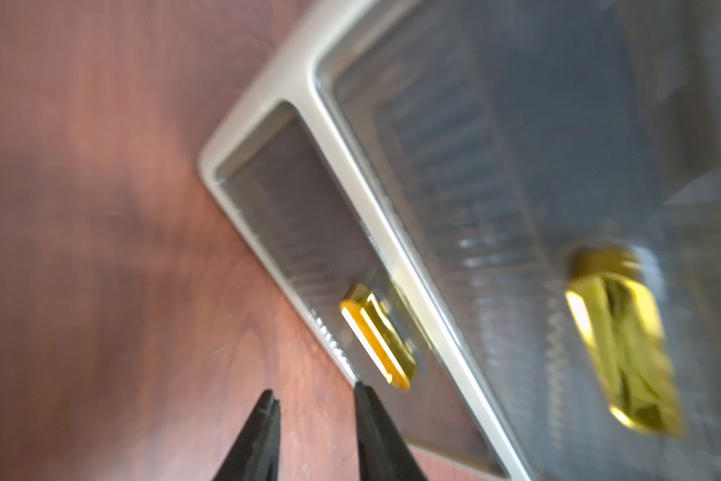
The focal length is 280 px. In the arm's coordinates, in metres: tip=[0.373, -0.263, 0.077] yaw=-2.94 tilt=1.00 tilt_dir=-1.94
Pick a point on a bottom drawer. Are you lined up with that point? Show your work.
Bottom drawer: at (294, 219)
Going straight down, the gripper lands at: (241, 376)
Offset right in the picture ≈ -0.004 m
Offset up in the picture ≈ 0.062 m
Picture right, in the arm's axes = (cos(yaw), sin(yaw)) = (cos(-2.94), sin(-2.94)) = (-0.980, -0.200)
Picture up, in the arm's axes = (-sin(yaw), cos(yaw)) = (0.200, -0.980)
Move = offset right × picture right + offset up × picture up = -0.004 × (-0.980, -0.200) + 0.062 × (0.200, -0.980) = (0.016, -0.060) m
New position = tip + move = (0.373, -0.263) + (0.016, -0.060) = (0.389, -0.323) m
Distance to move = √(0.016² + (-0.060)²) = 0.062 m
Lined up (within 0.02 m)? 0.062 ≥ 0.02, so no
